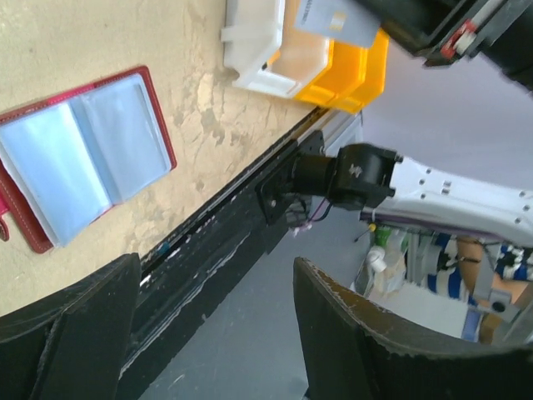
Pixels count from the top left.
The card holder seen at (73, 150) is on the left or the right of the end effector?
Left, I think.
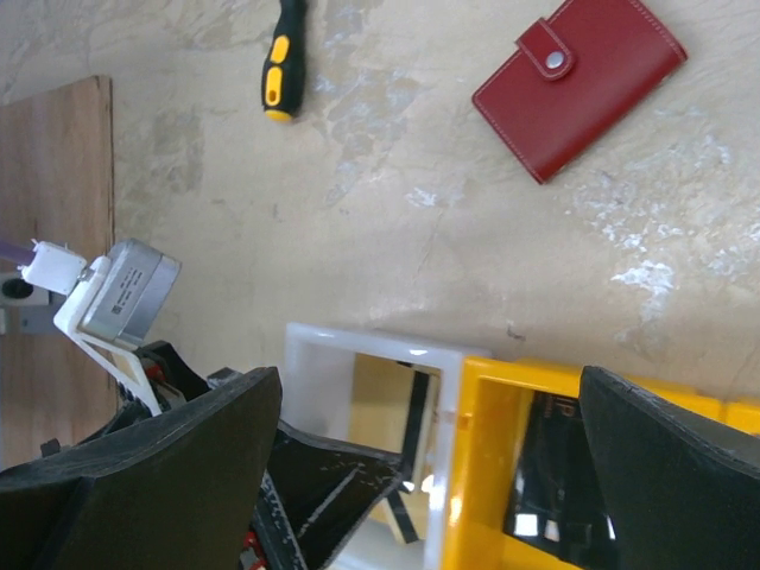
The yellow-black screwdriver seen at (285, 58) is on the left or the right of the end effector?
Left, I think.
